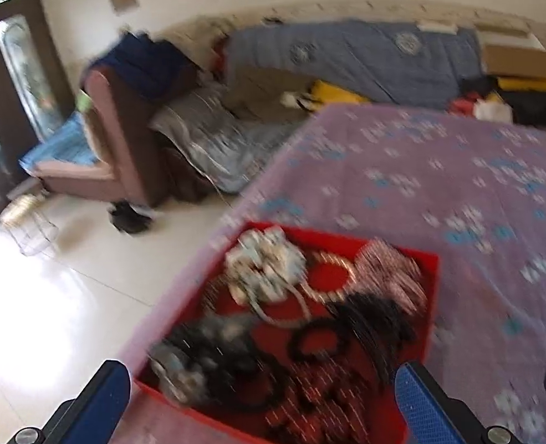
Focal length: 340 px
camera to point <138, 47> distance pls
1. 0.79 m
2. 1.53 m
2
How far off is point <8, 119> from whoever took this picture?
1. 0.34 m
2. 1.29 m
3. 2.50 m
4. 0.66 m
3
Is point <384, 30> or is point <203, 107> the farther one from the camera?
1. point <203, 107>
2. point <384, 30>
1
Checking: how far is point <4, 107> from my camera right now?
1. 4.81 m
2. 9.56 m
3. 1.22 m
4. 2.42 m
4
